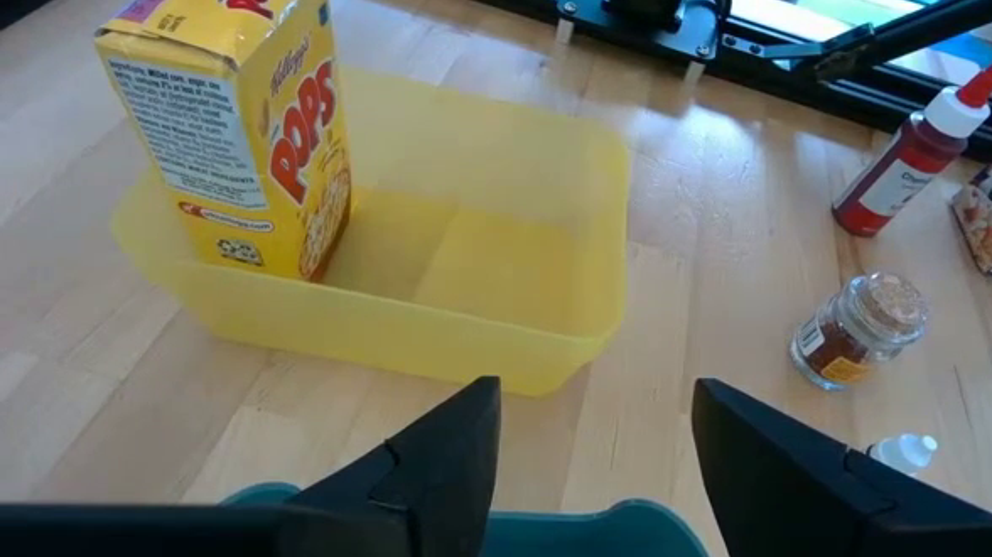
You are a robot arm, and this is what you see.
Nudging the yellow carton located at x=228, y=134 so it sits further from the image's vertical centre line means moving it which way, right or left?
Left
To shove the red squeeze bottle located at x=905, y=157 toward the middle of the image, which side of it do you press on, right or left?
Right
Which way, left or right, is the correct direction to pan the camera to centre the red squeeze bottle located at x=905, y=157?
Right
